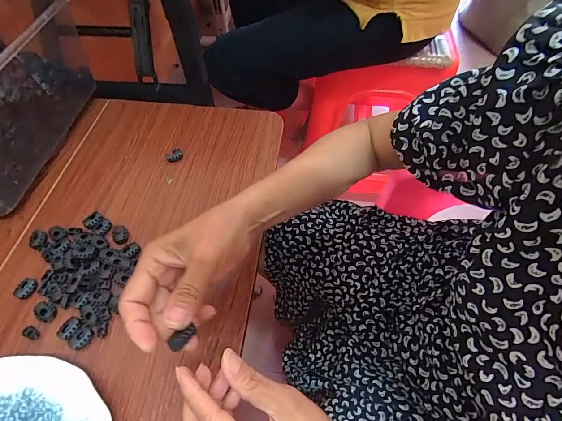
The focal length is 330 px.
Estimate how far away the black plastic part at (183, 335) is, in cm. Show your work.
Edges: (193, 323), (170, 349)
Real size ≈ 2.5 cm
Size in pixels = √((193 − 170)² + (349 − 323)²) = 35 px
Depth = focal length × real size / size in pixels = 330 × 2.5 / 35 = 23.6 cm
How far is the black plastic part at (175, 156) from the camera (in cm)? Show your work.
Edges: (166, 155), (183, 155)
Real size ≈ 2.4 cm
Size in pixels = 183 − 166 = 17 px
Depth = focal length × real size / size in pixels = 330 × 2.4 / 17 = 46.6 cm
